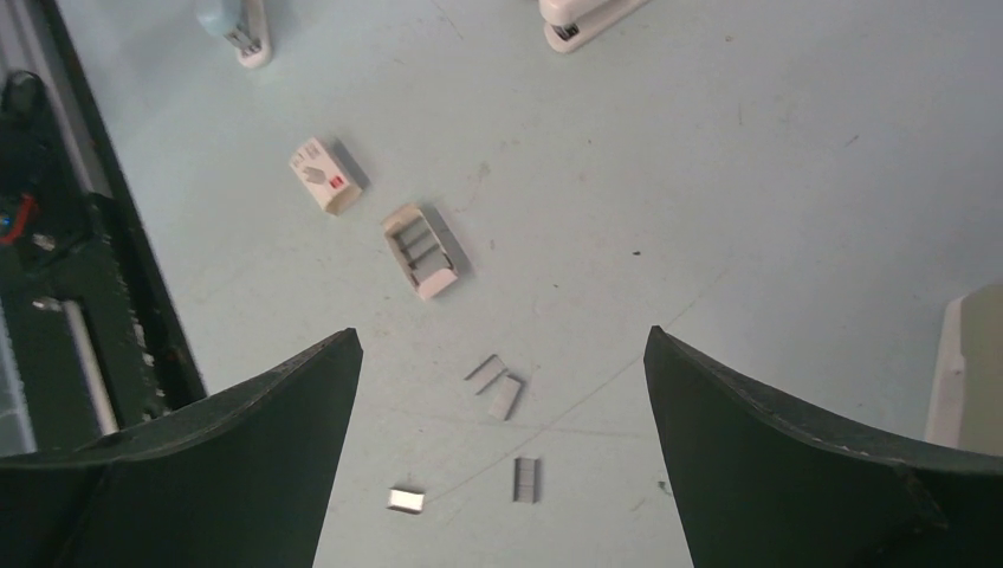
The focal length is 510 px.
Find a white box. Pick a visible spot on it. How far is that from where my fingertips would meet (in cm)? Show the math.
Where the fingertips would meet: pixel (500, 342), depth ~ 14.9 cm
White box: pixel (332, 186), depth ~ 37.1 cm
Forward = object depth - fingertip depth = 37.1 - 14.9 = 22.2 cm
Right of the fingertips ~ -12.4 cm
Down from the fingertips ~ -8.8 cm
Straight-line distance = sqrt(forward**2 + right**2 + down**2) = sqrt(22.2**2 + (-12.4)**2 + (-8.8)**2) = 26.9 cm
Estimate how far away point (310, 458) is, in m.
0.111
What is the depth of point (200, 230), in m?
0.417
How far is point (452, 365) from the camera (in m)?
0.342
